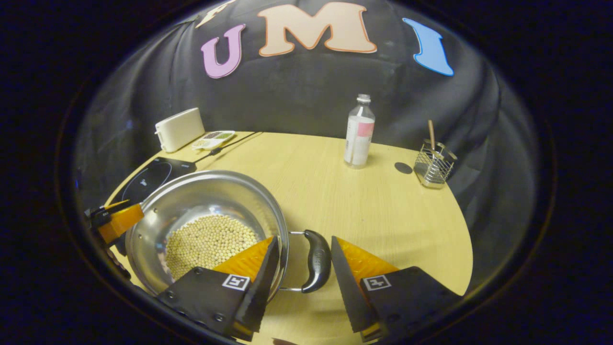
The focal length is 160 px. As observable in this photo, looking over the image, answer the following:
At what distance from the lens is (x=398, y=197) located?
0.29m

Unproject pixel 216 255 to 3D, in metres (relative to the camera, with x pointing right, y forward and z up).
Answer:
(-0.141, 0.178, -0.139)

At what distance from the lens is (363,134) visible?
1.044 ft

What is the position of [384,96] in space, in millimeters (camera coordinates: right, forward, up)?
(239, 369, 281)

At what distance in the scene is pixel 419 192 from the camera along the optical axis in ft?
0.97

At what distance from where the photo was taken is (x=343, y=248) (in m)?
0.12

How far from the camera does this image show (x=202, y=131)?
1.995 ft

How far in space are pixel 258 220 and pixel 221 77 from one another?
65.2 centimetres

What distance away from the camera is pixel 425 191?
297 mm

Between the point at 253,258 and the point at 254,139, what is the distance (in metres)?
0.53

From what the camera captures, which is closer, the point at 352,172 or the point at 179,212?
the point at 179,212

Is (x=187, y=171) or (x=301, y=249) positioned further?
(x=187, y=171)

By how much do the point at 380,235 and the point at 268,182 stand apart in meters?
0.26

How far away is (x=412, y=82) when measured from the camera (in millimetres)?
298

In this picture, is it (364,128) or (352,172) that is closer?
(364,128)

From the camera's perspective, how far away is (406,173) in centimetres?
35.7

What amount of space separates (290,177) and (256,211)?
16.0cm
